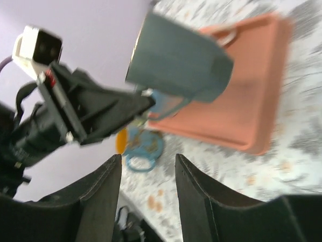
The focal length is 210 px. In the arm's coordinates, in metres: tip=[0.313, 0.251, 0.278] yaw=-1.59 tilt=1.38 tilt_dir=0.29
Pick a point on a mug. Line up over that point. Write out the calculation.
Mug: at (177, 59)
Where the gripper would land: (314, 181)
Error right in the picture ~ -0.007 m
Error up in the picture ~ 0.105 m
Picture right, in the arm's axes = (cos(yaw), sin(yaw)) = (cos(-1.59), sin(-1.59)) = (-0.019, -1.000)
Picture up, in the arm's axes = (-sin(yaw), cos(yaw)) = (1.000, -0.019)
Move = error right * picture right + error up * picture up = -0.007 * (-0.019, -1.000) + 0.105 * (1.000, -0.019) = (0.105, 0.005) m
New position = tip + move = (0.313, 0.251) + (0.105, 0.005) = (0.418, 0.256) m
Distance to move = sqrt(0.105**2 + 0.005**2) = 0.105 m
Already lined up (within 0.02 m)? 0.105 >= 0.02, so no
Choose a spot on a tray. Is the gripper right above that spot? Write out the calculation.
Tray: at (246, 97)
Where the gripper would land: (314, 181)
Error right in the picture ~ -0.063 m
Error up in the picture ~ 0.150 m
Picture right, in the arm's axes = (cos(yaw), sin(yaw)) = (cos(-1.59), sin(-1.59)) = (-0.019, -1.000)
Picture up, in the arm's axes = (-sin(yaw), cos(yaw)) = (1.000, -0.019)
Move = error right * picture right + error up * picture up = -0.063 * (-0.019, -1.000) + 0.150 * (1.000, -0.019) = (0.151, 0.060) m
New position = tip + move = (0.313, 0.251) + (0.151, 0.060) = (0.464, 0.311) m
Distance to move = sqrt(0.151**2 + 0.060**2) = 0.162 m
Lined up (within 0.02 m)? 0.162 >= 0.02, so no
